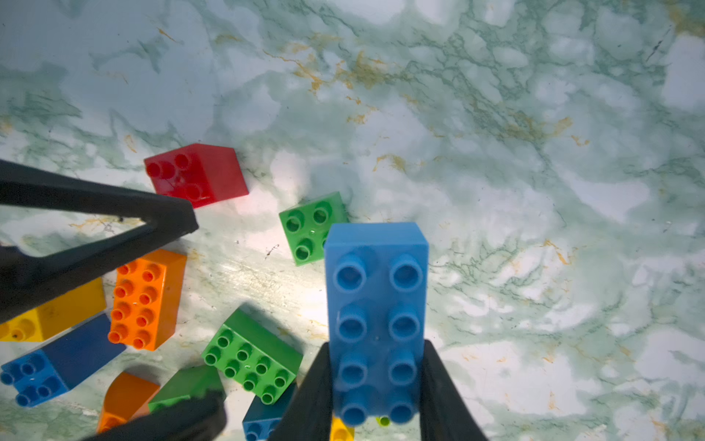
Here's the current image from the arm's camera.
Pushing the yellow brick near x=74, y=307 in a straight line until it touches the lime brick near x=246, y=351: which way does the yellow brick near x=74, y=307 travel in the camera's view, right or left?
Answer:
right
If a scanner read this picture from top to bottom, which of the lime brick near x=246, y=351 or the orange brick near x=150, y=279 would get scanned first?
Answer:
the orange brick
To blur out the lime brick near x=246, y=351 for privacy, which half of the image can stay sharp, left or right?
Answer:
right
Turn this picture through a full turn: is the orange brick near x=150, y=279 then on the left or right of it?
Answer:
left
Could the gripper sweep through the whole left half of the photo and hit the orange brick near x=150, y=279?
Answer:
yes
